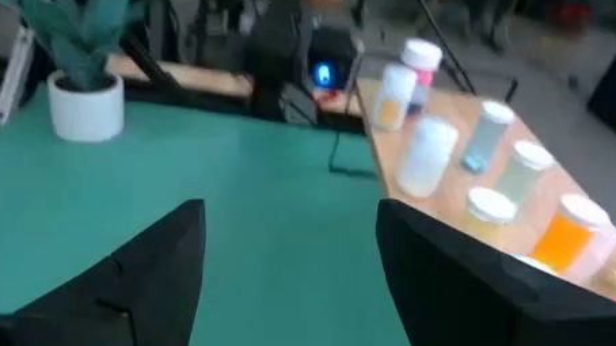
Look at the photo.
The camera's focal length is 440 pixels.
<question>Less than 0.4 m between the lens and the spot at [357, 160]?
(a) No
(b) Yes</question>
<answer>(a)</answer>
<question>Less than 0.7 m between the lens and the spot at [242, 196]?
(a) Yes
(b) No</question>
<answer>(a)</answer>
<question>Less than 9.5 m between the lens and the spot at [562, 52]?
(a) Yes
(b) No</question>
<answer>(a)</answer>
<question>Less than 7.8 m between the lens and the spot at [569, 106]?
(a) No
(b) Yes</question>
<answer>(b)</answer>
<question>Less than 0.16 m between the lens and the spot at [520, 164]?
(a) Yes
(b) No</question>
<answer>(b)</answer>
